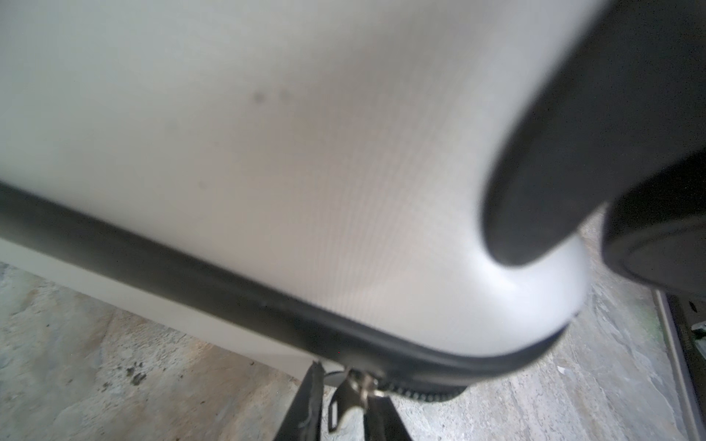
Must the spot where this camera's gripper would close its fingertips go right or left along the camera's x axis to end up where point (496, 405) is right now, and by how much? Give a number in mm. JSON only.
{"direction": "right", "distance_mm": 109}

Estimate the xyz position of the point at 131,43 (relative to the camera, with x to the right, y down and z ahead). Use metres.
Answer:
(-0.035, -0.030, 0.041)

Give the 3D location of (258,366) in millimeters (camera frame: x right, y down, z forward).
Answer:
(-49, 74, 147)

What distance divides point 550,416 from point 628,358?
0.128 m

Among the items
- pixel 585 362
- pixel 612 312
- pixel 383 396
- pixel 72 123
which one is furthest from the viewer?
pixel 612 312

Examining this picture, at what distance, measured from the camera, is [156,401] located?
0.126 metres

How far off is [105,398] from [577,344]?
347 millimetres

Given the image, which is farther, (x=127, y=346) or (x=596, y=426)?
(x=596, y=426)

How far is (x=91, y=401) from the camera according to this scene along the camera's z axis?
12.1 centimetres

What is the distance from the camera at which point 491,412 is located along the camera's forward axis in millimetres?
167

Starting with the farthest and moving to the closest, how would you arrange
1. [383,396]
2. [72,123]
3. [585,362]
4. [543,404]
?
[585,362] → [543,404] → [383,396] → [72,123]

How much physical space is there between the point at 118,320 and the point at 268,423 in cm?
10.4

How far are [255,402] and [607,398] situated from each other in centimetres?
27.2

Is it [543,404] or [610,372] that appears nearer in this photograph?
[543,404]

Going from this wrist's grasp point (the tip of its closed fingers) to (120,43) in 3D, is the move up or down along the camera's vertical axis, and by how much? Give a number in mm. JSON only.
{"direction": "up", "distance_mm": 81}

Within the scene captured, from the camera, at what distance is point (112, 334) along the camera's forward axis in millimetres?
139

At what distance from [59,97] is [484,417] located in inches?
9.23

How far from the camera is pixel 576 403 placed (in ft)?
0.620

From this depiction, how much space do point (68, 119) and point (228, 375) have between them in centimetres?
13.5

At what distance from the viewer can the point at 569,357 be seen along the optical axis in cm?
21.3

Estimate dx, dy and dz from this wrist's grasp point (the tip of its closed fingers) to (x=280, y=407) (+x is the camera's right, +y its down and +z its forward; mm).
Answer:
(-33, 40, 44)

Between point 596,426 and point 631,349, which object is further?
point 631,349

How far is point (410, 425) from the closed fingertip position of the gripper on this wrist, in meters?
0.090

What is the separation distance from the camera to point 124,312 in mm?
146

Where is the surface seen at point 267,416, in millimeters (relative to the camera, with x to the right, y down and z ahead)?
(-40, 92, 134)

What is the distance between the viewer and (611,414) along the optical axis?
19.1cm

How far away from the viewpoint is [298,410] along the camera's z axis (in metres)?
0.068
